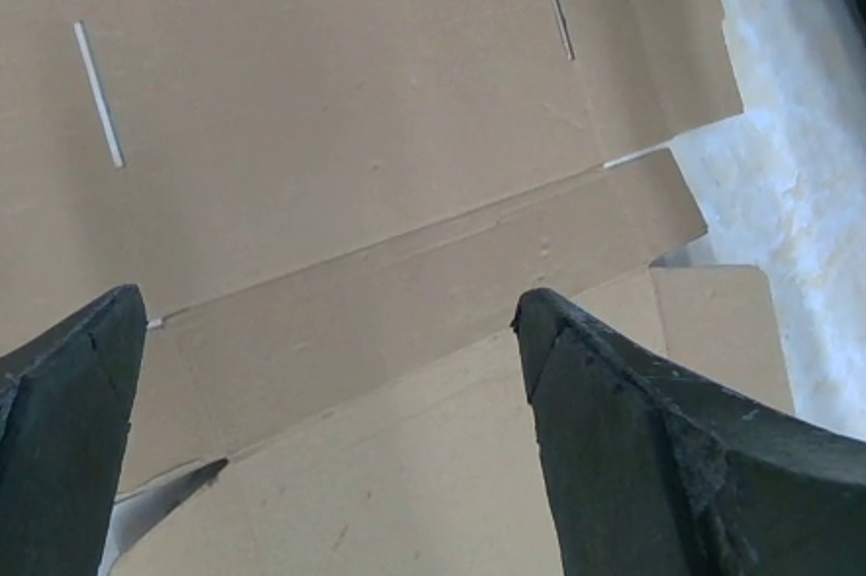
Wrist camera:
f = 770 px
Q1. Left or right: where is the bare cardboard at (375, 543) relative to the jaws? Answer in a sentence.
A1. Horizontally, the bare cardboard at (375, 543) is offset from the gripper to the right.

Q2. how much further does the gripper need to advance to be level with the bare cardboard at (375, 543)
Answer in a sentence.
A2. Moving straight along its axis, the tool tip reaches the level of the bare cardboard at (375, 543) after 2.1 cm.

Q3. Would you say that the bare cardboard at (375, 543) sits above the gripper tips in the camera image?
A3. No.

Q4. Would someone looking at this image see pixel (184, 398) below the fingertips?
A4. Yes.

